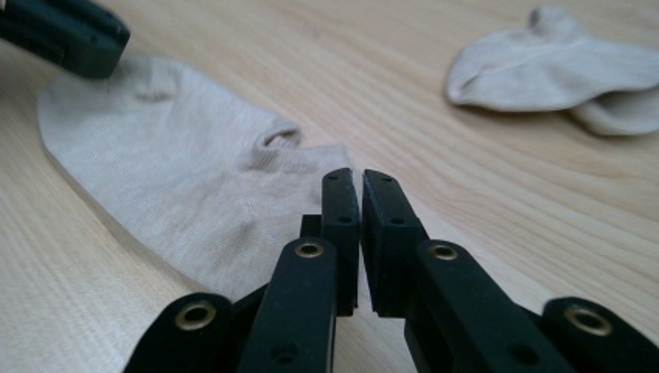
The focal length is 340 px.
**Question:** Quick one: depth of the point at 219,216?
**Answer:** 4.8in

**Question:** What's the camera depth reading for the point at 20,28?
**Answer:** 5.5in

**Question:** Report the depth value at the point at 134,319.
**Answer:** 4.5in

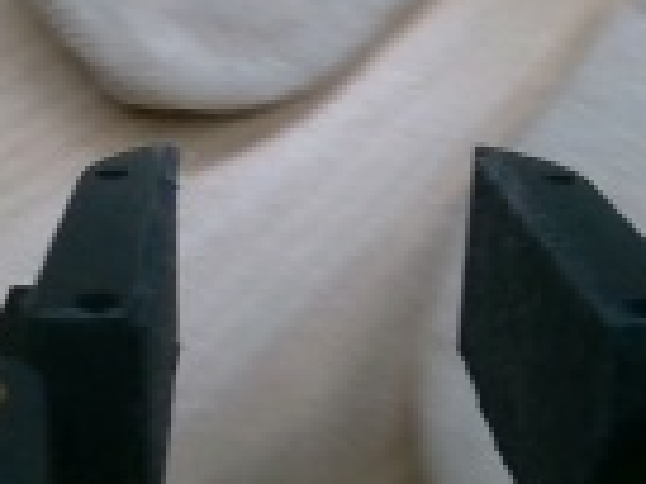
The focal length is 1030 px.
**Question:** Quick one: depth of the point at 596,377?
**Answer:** 3.0in

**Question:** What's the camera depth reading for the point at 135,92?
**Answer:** 6.3in

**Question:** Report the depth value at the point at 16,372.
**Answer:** 2.8in

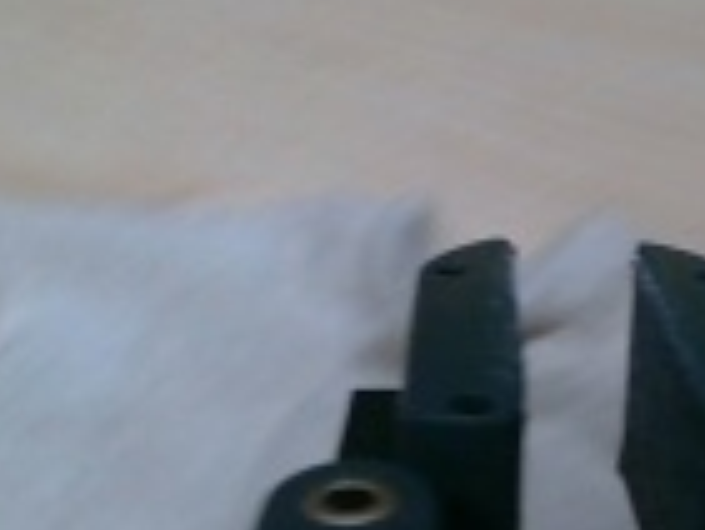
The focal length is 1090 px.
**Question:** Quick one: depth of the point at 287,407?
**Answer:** 6.4in

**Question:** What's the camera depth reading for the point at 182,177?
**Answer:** 7.6in

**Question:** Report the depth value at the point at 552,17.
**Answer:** 8.2in

